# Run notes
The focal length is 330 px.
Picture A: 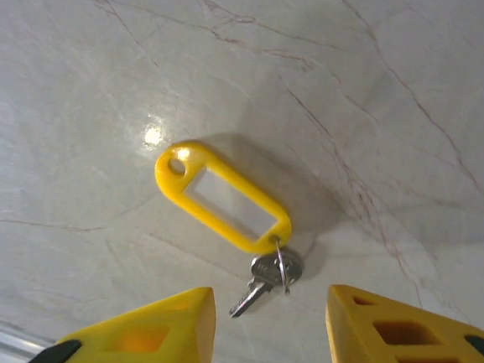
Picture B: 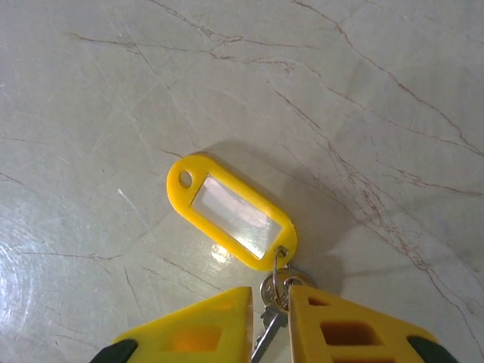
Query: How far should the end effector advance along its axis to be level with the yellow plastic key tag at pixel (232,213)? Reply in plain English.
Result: Along where the gripper points, the separation between its tips and the yellow plastic key tag at pixel (232,213) is 2.5 cm.
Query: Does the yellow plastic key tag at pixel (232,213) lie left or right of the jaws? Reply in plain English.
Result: Compared with the jaws, the yellow plastic key tag at pixel (232,213) is off to the left.
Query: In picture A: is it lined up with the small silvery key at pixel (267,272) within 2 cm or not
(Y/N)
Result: Y.
